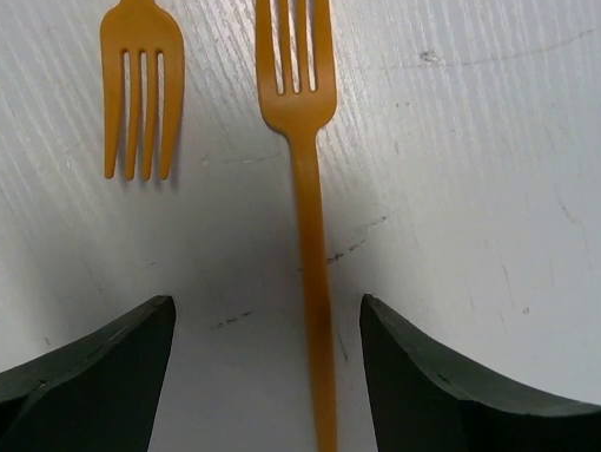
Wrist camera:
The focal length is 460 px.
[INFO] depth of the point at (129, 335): 10.4 cm
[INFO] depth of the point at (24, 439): 6.1 cm
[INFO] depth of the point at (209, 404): 15.5 cm
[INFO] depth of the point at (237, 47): 13.3 cm
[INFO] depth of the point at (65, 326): 14.5 cm
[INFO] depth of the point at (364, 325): 14.3 cm
